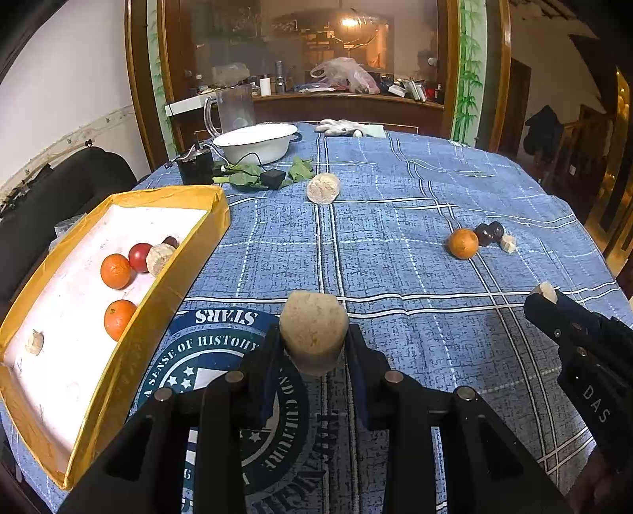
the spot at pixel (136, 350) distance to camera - 5 inches
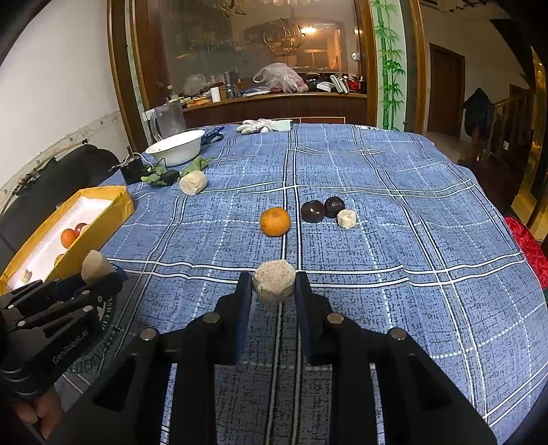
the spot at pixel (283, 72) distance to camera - 30 inches
